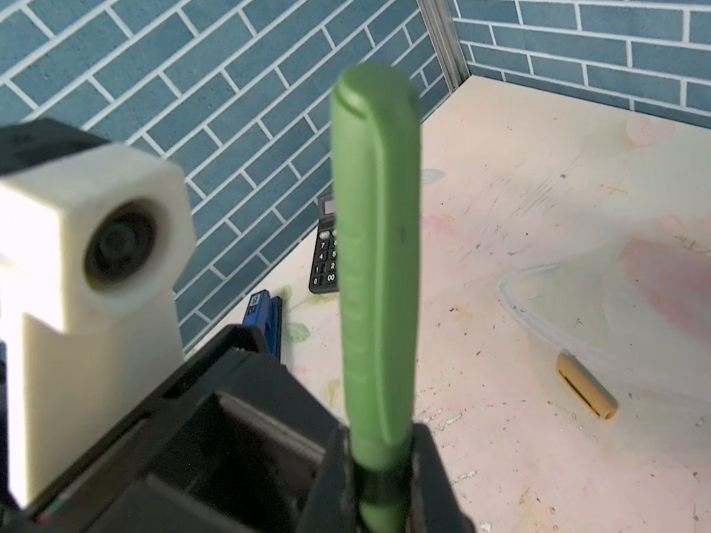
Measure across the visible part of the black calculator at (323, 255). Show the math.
Real size: about 14.4 cm
Edges: (323, 196), (323, 293)
Size in the image = 293 - 196 = 97 px
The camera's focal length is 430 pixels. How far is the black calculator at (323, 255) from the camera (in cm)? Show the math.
Depth = focal length * real size / size in the image = 430 * 14.4 / 97 = 63.8 cm
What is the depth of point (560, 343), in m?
0.407
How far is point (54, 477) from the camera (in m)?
0.106
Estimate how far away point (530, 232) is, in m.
0.498
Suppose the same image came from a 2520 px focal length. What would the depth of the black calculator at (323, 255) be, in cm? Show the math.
Depth = focal length * real size / size in the image = 2520 * 14.4 / 97 = 374.1 cm
